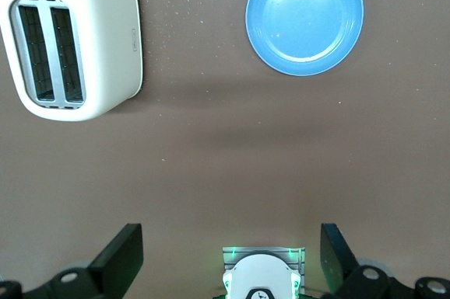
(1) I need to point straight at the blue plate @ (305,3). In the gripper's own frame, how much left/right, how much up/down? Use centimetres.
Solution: 10.2 cm to the right and 22.4 cm up.
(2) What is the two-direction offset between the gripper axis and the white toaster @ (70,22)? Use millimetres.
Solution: 248 mm to the left and 171 mm up.
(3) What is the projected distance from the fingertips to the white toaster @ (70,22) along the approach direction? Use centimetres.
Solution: 27.6 cm.
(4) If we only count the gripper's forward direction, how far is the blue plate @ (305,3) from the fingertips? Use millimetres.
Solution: 375 mm.
